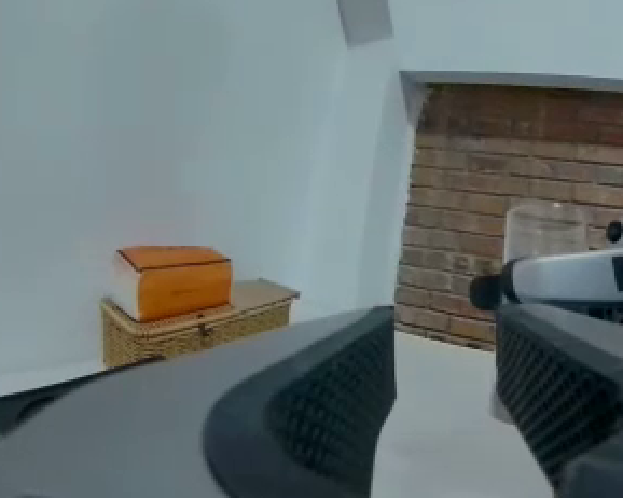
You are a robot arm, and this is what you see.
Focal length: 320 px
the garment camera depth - not in the image
nearer of the cup and the point at (348, 231) - the cup
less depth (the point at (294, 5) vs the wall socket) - wall socket not found
